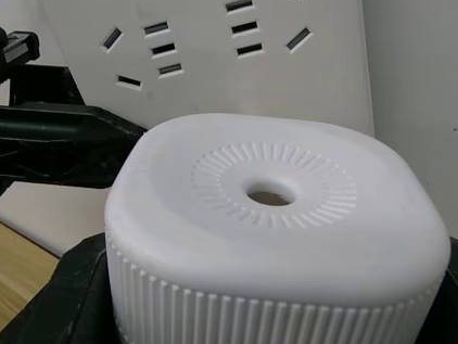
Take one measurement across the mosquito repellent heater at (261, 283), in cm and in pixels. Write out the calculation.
Real span ≈ 5.2 cm
Edges: (110, 283), (441, 283)
Apparent span = 441 - 110 = 331 px
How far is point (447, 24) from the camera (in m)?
0.15
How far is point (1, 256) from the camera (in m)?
0.50
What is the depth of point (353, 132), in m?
0.10
